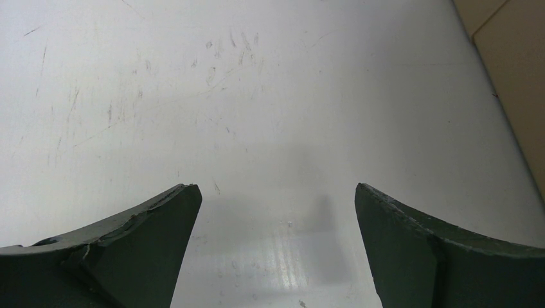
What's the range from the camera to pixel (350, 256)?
about 18.2 centimeters

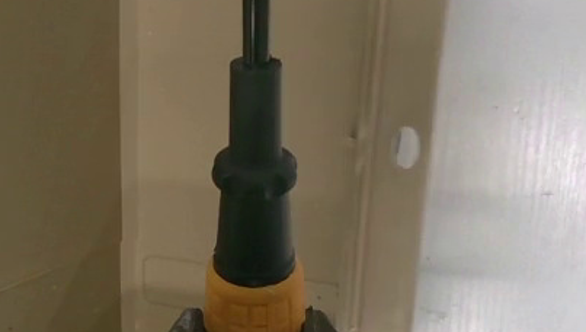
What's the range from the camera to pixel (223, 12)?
about 41.4 centimeters

